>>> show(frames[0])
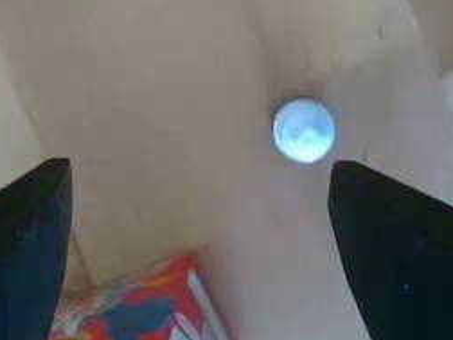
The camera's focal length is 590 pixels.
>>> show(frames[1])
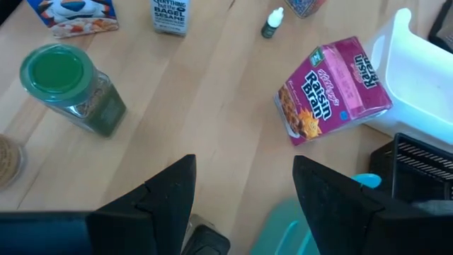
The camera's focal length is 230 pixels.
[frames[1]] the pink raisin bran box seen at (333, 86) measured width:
7.2 cm
